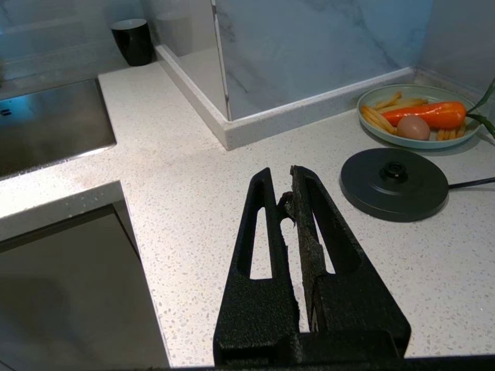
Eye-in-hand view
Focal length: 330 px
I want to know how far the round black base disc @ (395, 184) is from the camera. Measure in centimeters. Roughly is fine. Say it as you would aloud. Forty-two centimetres.
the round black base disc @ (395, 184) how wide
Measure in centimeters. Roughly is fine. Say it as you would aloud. Thirteen centimetres.
